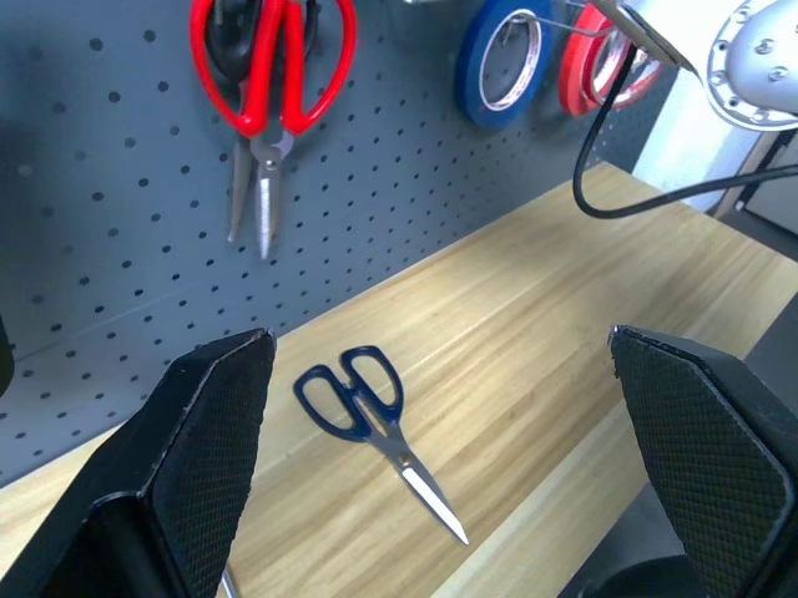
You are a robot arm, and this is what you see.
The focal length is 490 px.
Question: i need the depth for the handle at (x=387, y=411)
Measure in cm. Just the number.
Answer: 38.5

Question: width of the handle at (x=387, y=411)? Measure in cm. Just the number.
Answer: 3.7

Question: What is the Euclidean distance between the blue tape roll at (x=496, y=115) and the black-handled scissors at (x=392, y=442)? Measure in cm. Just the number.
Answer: 29.3

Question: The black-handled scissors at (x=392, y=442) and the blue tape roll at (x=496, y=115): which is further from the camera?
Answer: blue tape roll

